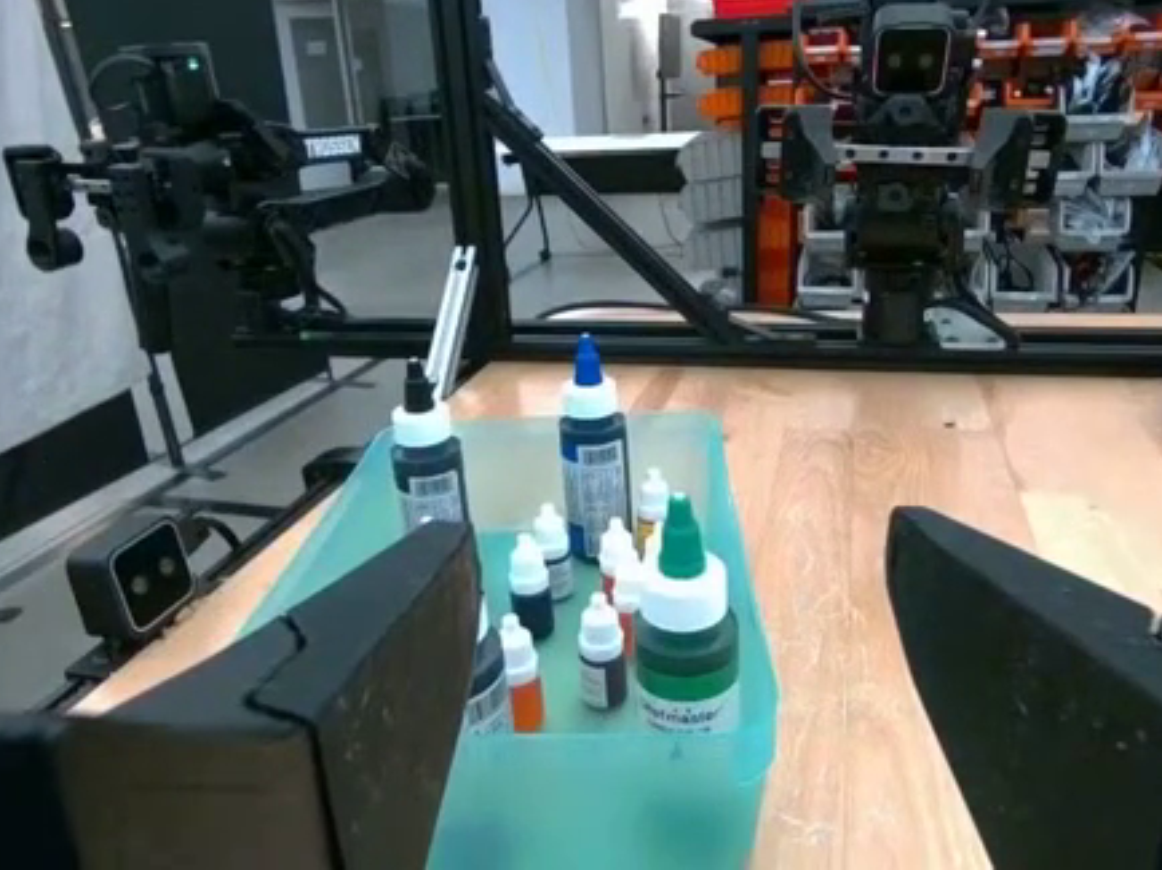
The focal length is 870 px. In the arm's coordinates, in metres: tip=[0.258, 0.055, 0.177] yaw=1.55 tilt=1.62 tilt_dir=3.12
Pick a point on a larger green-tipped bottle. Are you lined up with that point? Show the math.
Larger green-tipped bottle: pixel (686, 633)
Where the gripper would land if it went straight down: below the picture
Gap right in the picture: about 0.009 m
Gap up in the picture: about 0.127 m
Picture right, in the arm's axes = (cos(yaw), sin(yaw)) = (cos(1.55), sin(1.55)) = (0.021, 1.000)
Picture up, in the arm's axes = (-sin(yaw), cos(yaw)) = (-1.000, 0.021)
Move = gap right * picture right + gap up * picture up = 0.009 * (0.021, 1.000) + 0.127 * (-1.000, 0.021) = (-0.127, 0.012) m
Goal = tip + move = (0.258, 0.055) + (-0.127, 0.012) = (0.131, 0.067) m
Distance to move = sqrt((-0.127)^2 + 0.012^2) = 0.128 m
Lined up (within 0.02 m)? 0.128 >= 0.02, so no
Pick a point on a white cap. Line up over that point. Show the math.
White cap: pixel (603, 633)
Where the gripper would land if it went straight down: below the picture
Gap right in the picture: about -0.018 m
Gap up in the picture: about 0.208 m
Picture right, in the arm's axes = (cos(yaw), sin(yaw)) = (cos(1.55), sin(1.55)) = (0.021, 1.000)
Picture up, in the arm's axes = (-sin(yaw), cos(yaw)) = (-1.000, 0.021)
Move = gap right * picture right + gap up * picture up = -0.018 * (0.021, 1.000) + 0.208 * (-1.000, 0.021) = (-0.208, -0.014) m
Goal = tip + move = (0.258, 0.055) + (-0.208, -0.014) = (0.050, 0.041) m
Distance to move = sqrt((-0.208)^2 + (-0.014)^2) = 0.208 m
Already lined up (within 0.02 m)? 0.208 >= 0.02, so no
